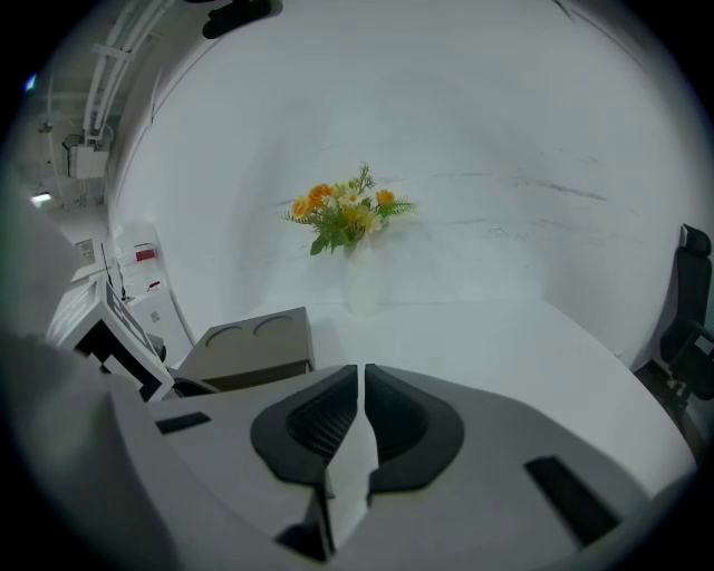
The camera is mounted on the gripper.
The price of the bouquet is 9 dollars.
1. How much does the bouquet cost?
9 dollars
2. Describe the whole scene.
A gripper with dark jaws points toward a white table against a white wall. A white vase of yellow, orange and white flowers stands on the table, with a grey-brown box to its left. A black office chair is at the right edge, and pipes run along the ceiling at the upper left.
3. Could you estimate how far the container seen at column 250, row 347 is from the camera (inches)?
About 9.5 inches from the camera.
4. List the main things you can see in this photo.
Flowers, white vase, table, grey-brown box, office chair, gripper
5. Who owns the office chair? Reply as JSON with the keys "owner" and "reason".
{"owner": null, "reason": "The photo can't show who owns the chair."}
